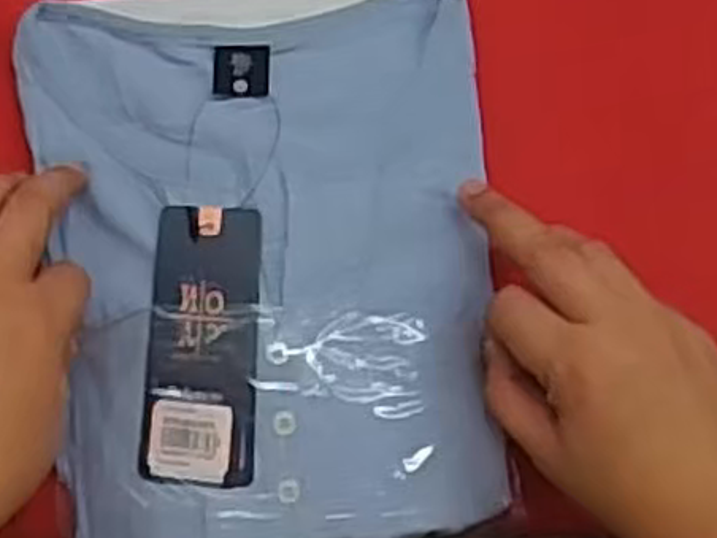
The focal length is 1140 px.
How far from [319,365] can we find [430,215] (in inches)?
3.46

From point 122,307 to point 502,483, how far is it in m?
0.188

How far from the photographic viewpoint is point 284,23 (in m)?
0.525

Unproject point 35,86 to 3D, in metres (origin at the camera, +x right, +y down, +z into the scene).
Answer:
(-0.148, -0.084, 0.509)

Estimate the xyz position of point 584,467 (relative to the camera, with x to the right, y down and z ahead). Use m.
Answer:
(0.089, 0.079, 0.462)

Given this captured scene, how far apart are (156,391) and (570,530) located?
0.196 meters

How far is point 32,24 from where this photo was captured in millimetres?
507

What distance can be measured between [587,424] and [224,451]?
15.1 centimetres

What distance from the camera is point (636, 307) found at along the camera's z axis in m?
0.472

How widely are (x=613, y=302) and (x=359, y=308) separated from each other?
0.351 ft

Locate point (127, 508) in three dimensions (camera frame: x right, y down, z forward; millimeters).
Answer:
(-100, 104, 486)

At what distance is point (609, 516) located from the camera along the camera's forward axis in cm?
46.1

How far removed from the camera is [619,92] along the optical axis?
2.067 ft

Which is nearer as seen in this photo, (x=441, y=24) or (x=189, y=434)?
(x=189, y=434)

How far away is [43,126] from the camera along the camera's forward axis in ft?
1.666

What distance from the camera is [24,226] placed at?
44.5cm

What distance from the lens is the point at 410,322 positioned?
19.99 inches

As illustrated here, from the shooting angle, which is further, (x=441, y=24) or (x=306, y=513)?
(x=441, y=24)

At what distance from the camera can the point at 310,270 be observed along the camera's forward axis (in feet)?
1.640

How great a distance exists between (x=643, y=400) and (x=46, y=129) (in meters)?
0.282
